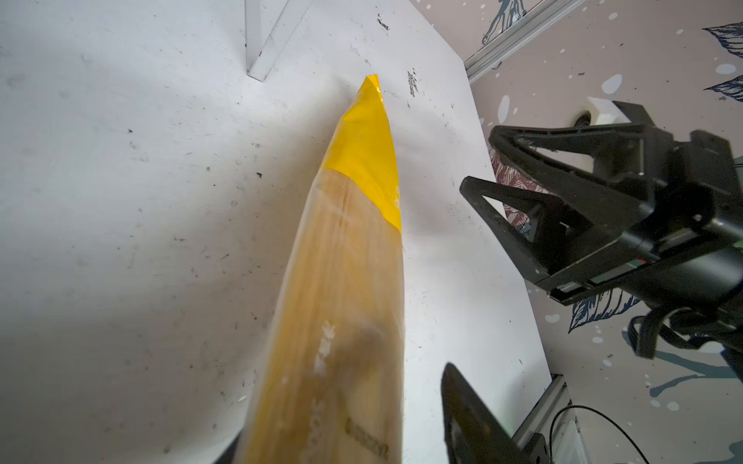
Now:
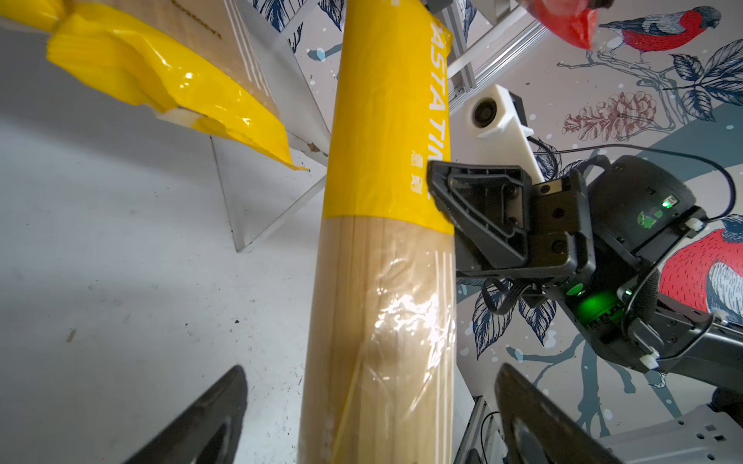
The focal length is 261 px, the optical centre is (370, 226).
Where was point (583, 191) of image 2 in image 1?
moved
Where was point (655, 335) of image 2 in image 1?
out of view
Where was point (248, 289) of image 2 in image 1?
[254, 127]
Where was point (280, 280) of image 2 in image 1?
[309, 137]
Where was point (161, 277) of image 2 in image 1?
[104, 51]
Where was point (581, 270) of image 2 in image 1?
moved
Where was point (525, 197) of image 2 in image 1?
moved
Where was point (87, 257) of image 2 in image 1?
out of view
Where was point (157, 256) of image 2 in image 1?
[104, 20]
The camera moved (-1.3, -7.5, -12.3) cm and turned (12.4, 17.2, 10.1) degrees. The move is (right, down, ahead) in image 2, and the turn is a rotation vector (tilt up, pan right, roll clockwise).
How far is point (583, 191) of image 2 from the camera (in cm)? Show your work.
Match in image 1: it moved, so can't triangulate
Depth ≈ 16.7 cm
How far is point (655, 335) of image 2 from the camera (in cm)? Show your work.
Match in image 1: out of view, so can't triangulate
Depth ≈ 21.1 cm
